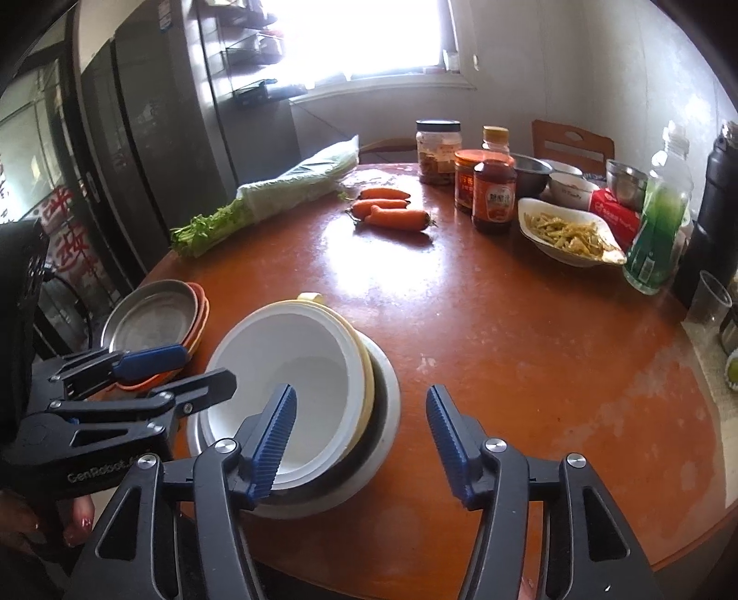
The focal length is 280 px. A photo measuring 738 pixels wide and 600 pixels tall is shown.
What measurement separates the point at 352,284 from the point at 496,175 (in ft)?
0.781

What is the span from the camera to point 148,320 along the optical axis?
0.907ft

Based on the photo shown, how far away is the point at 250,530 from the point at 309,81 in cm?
163.8

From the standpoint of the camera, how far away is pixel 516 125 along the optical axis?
984 millimetres

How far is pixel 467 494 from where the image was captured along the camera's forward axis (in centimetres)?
6.5

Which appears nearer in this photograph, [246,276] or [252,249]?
[246,276]

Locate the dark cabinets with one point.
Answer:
[138, 153]

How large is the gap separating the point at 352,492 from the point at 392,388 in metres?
0.065

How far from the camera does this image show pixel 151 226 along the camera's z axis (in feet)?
3.552

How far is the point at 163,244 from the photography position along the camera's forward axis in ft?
3.780

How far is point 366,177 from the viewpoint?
2.058ft

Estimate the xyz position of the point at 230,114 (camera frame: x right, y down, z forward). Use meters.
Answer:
(-0.495, -0.748, 0.773)

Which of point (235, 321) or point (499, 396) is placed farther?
point (235, 321)

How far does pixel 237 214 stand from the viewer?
17.30 inches

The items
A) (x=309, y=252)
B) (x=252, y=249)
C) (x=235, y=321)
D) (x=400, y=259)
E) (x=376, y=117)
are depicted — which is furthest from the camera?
(x=376, y=117)

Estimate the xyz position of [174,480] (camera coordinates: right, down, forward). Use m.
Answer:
(-0.056, 0.048, 0.060)

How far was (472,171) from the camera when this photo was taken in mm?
373

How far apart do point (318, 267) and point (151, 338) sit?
225mm
